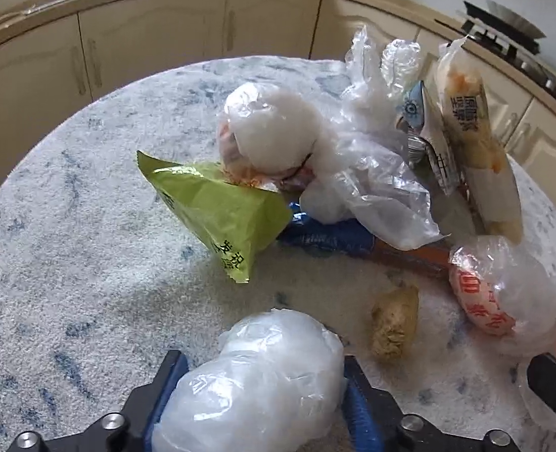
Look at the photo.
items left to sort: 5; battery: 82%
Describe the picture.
A gripper holds a white plastic-wrapped bundle in front of assorted packets, plastic bags and a small brownish lump.
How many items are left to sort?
5 items
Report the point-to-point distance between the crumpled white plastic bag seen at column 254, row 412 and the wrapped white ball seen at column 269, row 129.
10.6 cm
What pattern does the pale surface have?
It is whitish-grey with scattered blue-grey flecks and streaks.
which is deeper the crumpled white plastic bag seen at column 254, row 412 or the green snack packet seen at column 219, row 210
the green snack packet
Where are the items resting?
They are on a round table with cabinets behind it.
